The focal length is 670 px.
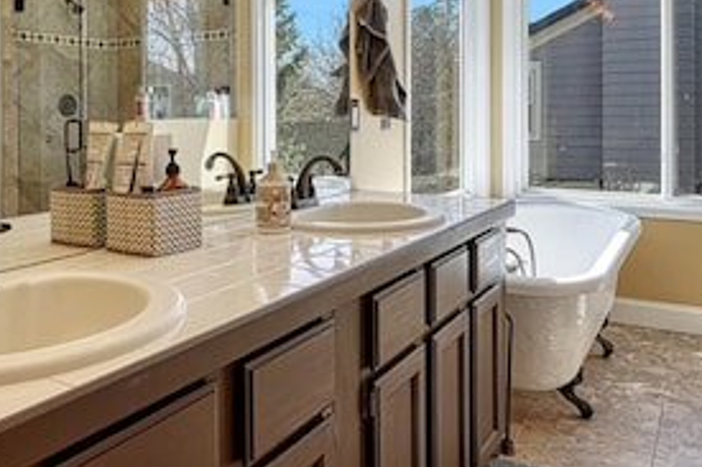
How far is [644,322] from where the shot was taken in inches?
149

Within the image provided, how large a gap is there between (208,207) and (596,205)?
2592 millimetres

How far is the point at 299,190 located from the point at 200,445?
4.16ft

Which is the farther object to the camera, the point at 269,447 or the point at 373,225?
the point at 373,225

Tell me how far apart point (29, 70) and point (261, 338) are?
2.56 feet

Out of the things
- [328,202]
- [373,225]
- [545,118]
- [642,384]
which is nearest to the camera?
[373,225]

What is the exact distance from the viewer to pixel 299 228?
5.91ft

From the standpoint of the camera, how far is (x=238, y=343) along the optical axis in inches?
40.9

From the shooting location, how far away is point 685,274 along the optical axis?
3656 millimetres

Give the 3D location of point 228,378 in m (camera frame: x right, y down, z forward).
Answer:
(-0.19, 0.21, 1.06)

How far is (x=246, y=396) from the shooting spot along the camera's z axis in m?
1.07

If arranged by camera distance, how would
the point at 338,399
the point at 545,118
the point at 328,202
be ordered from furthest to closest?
the point at 545,118 → the point at 328,202 → the point at 338,399

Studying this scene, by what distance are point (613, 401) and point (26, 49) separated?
2.53m

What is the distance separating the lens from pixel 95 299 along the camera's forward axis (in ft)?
3.79

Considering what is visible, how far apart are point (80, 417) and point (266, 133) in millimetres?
1315

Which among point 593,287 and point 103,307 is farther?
point 593,287

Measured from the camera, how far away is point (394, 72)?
2.59 metres

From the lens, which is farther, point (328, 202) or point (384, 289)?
point (328, 202)

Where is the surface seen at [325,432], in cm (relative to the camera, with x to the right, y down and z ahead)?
(-5, 35, 131)

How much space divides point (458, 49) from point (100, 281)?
2.89 m

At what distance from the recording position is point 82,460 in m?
0.78

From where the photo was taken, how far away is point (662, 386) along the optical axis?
3.03m

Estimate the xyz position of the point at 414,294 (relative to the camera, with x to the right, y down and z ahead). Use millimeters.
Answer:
(145, 132, 1637)
